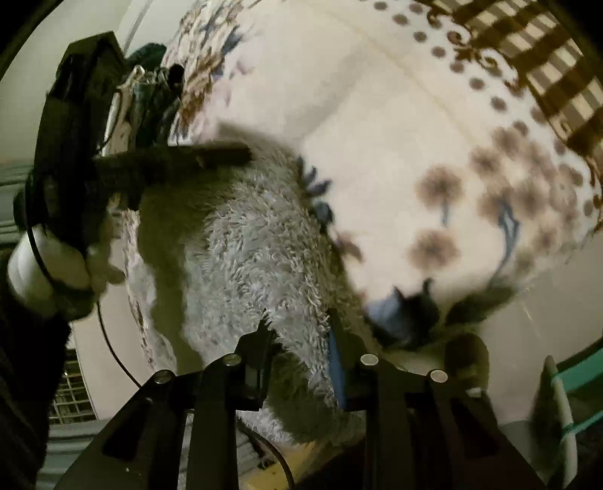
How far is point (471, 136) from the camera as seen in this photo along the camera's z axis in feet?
0.248

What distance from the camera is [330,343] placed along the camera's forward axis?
0.096 metres

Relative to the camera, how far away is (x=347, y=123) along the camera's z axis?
11.9 cm

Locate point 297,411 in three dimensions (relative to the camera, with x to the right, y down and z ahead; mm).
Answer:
(-1, 91, 110)

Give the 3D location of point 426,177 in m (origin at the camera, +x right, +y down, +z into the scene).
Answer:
(0.063, -0.038, 0.096)

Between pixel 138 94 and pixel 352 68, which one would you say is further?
pixel 138 94

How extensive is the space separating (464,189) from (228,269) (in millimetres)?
134

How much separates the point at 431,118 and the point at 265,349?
0.450ft

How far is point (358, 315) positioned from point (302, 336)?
1.49 inches

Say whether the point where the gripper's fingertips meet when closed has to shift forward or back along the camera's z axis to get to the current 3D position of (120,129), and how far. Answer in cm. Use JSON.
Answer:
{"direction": "forward", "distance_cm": 12.8}

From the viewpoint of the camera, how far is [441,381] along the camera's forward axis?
6.1cm

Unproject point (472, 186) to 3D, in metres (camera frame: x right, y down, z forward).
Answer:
(0.081, -0.032, 0.080)

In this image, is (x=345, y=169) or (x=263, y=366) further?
(x=345, y=169)

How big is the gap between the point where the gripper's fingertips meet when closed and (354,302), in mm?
33

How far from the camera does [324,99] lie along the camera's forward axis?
0.121m

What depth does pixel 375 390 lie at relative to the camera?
6.4cm

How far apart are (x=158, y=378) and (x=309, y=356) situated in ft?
0.235

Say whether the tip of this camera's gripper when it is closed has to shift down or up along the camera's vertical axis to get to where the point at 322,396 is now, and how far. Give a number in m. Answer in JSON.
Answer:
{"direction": "down", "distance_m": 0.041}

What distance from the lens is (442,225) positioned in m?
0.094

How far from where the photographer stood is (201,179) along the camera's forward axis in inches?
5.64

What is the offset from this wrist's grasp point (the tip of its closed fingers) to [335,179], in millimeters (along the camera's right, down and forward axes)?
(21, -82, 2)

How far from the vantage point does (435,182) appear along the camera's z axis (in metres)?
0.093

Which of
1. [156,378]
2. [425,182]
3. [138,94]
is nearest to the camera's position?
[156,378]

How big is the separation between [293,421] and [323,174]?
15.3cm

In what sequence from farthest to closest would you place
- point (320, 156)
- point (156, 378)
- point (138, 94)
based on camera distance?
point (138, 94) > point (320, 156) > point (156, 378)

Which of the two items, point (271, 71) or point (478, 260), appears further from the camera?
point (271, 71)
